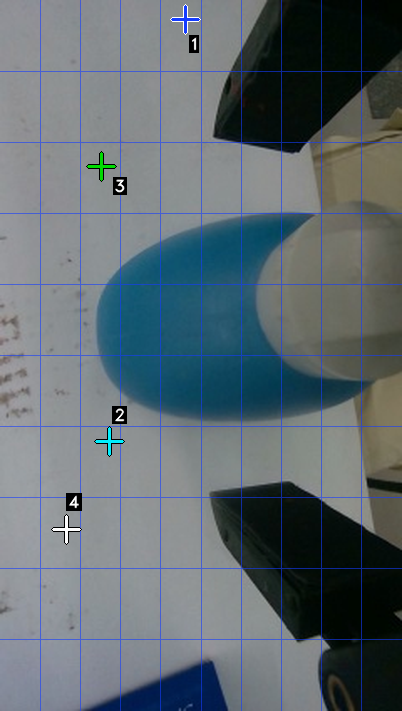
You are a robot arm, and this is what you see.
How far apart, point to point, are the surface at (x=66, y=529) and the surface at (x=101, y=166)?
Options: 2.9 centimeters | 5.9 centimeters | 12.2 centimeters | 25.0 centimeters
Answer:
25.0 centimeters
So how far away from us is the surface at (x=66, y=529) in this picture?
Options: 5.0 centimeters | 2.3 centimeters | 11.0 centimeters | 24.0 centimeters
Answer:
24.0 centimeters
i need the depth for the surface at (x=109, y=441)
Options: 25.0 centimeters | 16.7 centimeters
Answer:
25.0 centimeters
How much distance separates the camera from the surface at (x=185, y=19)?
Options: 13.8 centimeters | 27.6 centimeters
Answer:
27.6 centimeters
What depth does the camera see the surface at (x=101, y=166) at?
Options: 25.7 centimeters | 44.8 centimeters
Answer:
25.7 centimeters
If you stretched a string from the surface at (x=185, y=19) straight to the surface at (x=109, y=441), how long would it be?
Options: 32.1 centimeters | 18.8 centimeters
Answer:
32.1 centimeters
